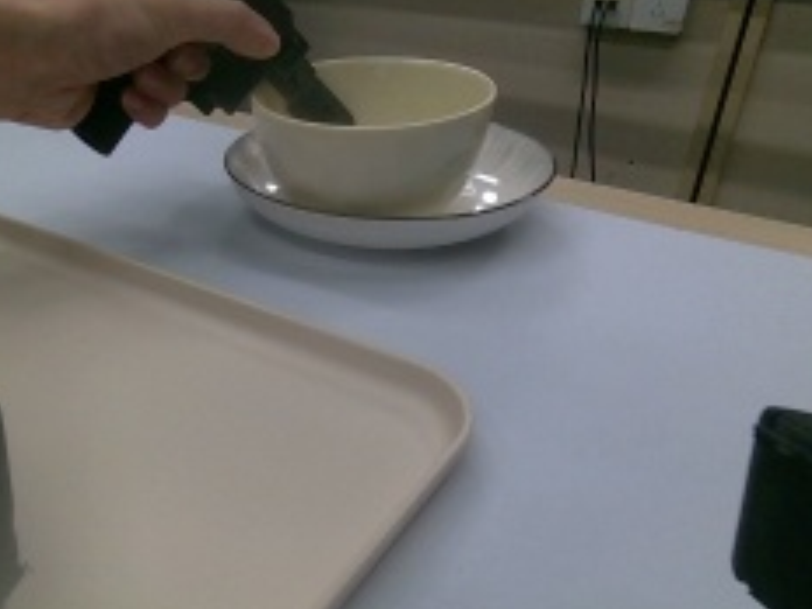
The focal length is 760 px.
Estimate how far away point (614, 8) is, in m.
1.342
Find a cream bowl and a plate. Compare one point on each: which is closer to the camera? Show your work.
Cream bowl: at (379, 166), depth ≈ 37.4 cm
Plate: at (512, 173), depth ≈ 42.7 cm
Compare the depths: 37.4 < 42.7
Closer: cream bowl
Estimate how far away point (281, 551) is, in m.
0.221
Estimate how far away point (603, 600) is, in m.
0.209
